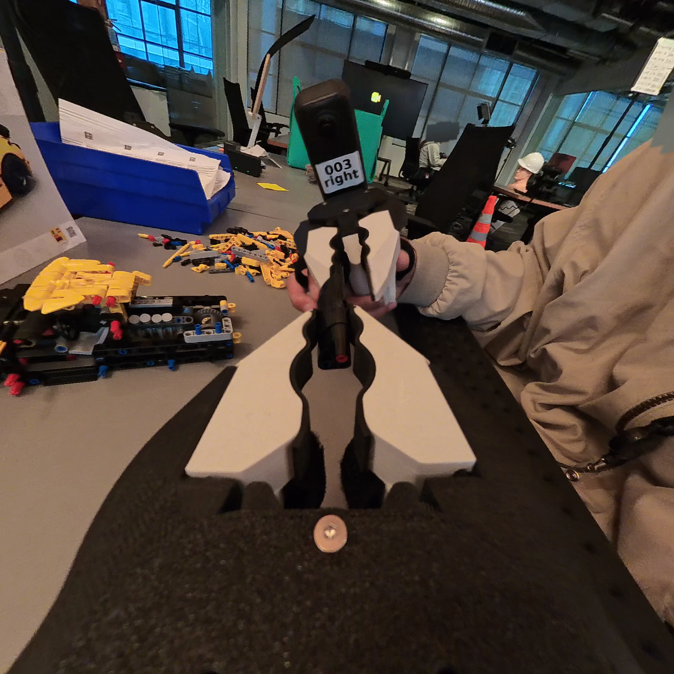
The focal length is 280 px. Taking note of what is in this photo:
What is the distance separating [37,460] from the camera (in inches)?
6.84

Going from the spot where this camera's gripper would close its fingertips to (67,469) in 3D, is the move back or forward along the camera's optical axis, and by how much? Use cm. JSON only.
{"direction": "forward", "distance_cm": 2.0}

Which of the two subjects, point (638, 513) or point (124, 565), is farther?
point (638, 513)

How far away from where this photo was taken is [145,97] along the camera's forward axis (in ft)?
12.760

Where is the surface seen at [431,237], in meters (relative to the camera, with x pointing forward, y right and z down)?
(0.376, 0.126, -0.132)

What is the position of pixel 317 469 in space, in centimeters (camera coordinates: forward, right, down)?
(20.4, -1.4, 9.6)

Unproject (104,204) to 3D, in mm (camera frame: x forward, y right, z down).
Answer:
(444, -366, -209)

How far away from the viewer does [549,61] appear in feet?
16.289

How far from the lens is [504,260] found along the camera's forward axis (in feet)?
1.251

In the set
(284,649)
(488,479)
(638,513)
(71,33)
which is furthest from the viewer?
(71,33)

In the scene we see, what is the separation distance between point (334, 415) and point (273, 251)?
29.5cm

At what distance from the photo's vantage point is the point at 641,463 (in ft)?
0.820

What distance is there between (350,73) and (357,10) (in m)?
1.300

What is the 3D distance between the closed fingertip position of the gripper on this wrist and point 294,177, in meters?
1.146

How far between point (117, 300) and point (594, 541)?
0.368m

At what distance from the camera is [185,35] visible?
479.3cm

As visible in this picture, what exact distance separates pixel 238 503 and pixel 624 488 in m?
0.334

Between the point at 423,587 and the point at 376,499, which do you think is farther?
the point at 376,499

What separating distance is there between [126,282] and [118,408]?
3.87 inches

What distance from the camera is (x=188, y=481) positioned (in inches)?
2.43

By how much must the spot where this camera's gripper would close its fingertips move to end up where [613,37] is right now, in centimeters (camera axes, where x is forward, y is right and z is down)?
(394.1, 400.2, -431.8)

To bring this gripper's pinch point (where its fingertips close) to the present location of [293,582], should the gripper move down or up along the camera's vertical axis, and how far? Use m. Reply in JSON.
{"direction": "down", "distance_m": 0.053}

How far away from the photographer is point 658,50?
221.0 centimetres

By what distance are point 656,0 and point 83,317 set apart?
6383 mm

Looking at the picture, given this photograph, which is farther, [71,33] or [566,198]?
[566,198]

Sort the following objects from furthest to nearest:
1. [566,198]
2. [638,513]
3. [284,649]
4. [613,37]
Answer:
[613,37] → [566,198] → [638,513] → [284,649]

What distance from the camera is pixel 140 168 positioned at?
0.412m
